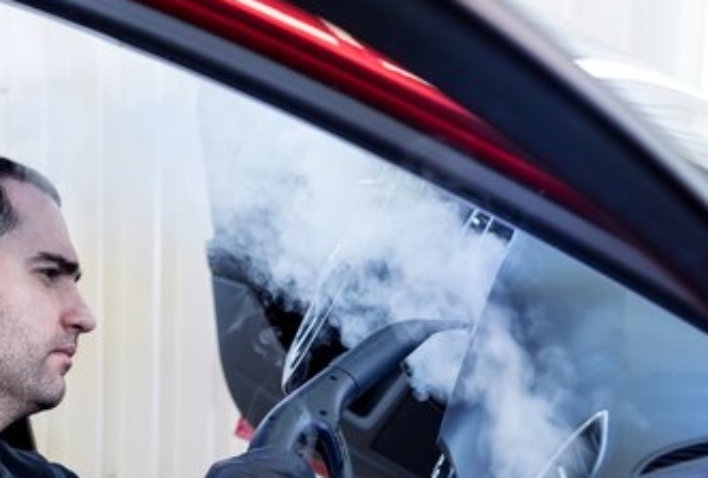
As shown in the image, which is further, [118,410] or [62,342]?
[118,410]

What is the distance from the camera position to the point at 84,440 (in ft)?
9.13

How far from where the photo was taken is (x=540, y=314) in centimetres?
111

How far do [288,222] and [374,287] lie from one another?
35 centimetres

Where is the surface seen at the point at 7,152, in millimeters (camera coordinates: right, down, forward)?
(-749, -185, 2553)

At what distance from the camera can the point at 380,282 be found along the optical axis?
5.90 feet

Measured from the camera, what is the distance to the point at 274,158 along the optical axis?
2.06 m

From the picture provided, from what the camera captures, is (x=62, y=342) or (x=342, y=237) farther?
(x=342, y=237)

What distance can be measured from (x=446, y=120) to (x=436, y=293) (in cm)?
90

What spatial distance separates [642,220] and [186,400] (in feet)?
7.47

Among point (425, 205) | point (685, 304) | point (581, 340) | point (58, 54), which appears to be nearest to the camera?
point (685, 304)

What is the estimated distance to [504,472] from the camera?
112cm

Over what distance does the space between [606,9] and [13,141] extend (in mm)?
1625

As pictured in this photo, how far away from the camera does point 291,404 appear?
1.40m

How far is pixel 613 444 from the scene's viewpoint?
3.24ft

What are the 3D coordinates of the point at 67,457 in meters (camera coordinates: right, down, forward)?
(-0.69, 0.53, 2.79)

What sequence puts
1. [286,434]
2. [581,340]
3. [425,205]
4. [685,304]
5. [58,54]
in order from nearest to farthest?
[685,304], [581,340], [286,434], [425,205], [58,54]

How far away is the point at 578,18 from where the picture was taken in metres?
3.21

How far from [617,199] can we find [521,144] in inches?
2.4

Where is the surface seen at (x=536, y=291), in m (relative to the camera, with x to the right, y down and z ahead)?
(0.18, 0.05, 1.13)

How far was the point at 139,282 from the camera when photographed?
275 centimetres

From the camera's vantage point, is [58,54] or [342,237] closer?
[342,237]

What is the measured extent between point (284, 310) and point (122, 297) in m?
0.72
